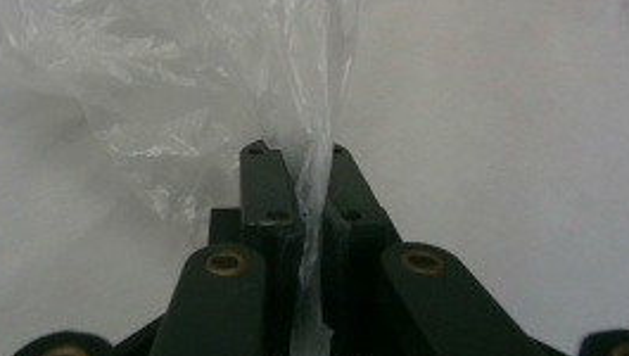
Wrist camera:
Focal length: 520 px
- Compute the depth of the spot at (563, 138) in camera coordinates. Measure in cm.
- 15.9 cm.
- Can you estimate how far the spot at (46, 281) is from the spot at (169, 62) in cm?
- 5.9 cm.
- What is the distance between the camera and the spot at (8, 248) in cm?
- 11.4 cm.
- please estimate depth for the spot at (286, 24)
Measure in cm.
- 12.1 cm.
